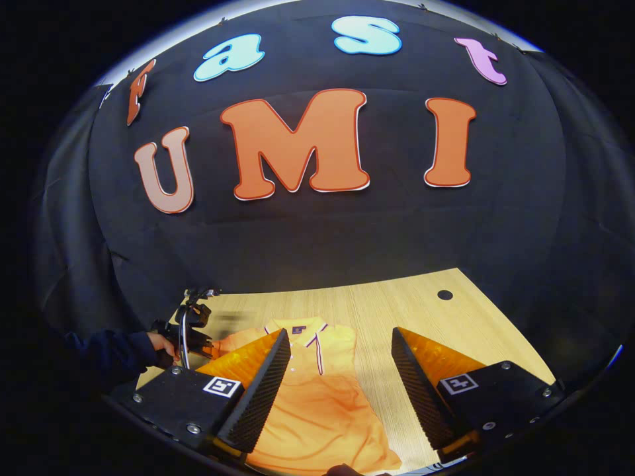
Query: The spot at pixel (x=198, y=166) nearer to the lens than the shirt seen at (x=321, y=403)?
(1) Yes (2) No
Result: (2)
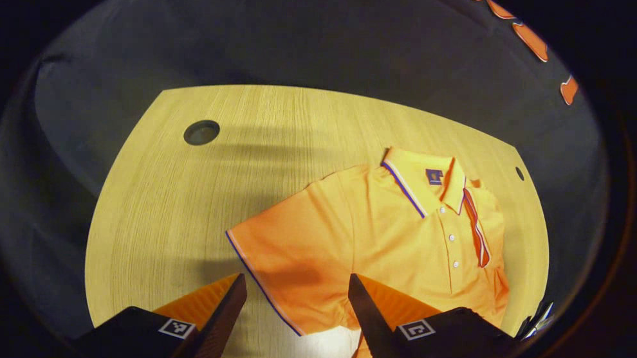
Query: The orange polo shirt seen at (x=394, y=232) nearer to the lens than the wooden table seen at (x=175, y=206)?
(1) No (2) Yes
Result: (1)
